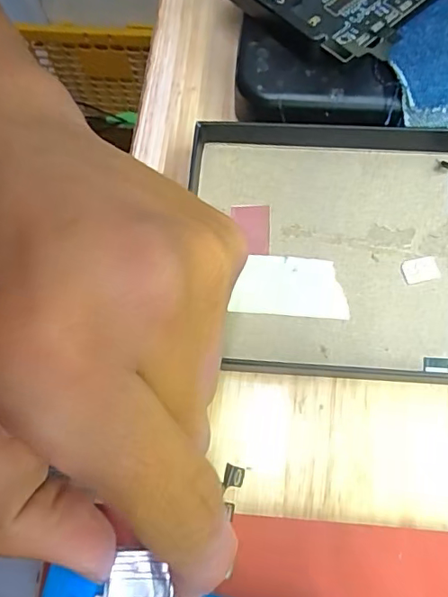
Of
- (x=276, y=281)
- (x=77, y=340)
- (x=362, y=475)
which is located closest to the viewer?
(x=77, y=340)

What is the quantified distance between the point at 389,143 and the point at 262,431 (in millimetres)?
123

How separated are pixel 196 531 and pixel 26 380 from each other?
45 millimetres

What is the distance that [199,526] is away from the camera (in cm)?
10.0

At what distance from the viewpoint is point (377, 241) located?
0.19 metres

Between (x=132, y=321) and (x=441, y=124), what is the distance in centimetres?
15.9

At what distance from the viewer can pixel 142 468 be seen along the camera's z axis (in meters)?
0.09

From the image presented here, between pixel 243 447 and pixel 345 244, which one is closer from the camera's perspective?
pixel 243 447

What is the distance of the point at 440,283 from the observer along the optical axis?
0.18m

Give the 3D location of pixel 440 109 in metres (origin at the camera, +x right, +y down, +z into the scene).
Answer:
(0.081, -0.071, 0.186)

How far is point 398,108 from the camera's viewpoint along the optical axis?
0.636 feet

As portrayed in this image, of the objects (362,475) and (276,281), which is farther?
(276,281)

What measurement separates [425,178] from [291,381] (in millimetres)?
98

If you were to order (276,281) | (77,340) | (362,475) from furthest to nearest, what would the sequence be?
(276,281)
(362,475)
(77,340)

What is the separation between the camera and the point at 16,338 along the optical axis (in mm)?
81

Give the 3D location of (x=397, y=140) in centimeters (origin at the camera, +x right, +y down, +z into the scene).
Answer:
(6.9, -6.3, 19.7)

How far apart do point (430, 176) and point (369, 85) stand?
4.3 cm

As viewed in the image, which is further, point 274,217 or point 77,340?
point 274,217

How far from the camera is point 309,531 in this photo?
152 mm

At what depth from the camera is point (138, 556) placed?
0.14 meters

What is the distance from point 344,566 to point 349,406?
0.159ft

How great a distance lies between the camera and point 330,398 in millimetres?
173

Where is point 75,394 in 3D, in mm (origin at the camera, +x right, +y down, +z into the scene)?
(-24, 16, 84)
